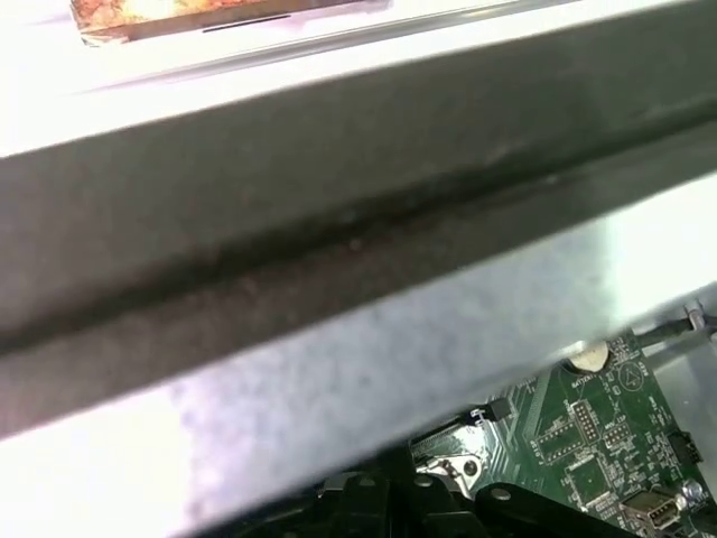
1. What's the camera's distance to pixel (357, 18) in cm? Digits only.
22.7
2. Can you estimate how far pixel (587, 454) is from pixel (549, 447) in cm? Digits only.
1.8
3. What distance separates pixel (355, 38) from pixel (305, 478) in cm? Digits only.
20.7
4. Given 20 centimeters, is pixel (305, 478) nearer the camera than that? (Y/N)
Y
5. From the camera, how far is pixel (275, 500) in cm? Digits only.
9.9
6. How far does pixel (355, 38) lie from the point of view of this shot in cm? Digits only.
22.4
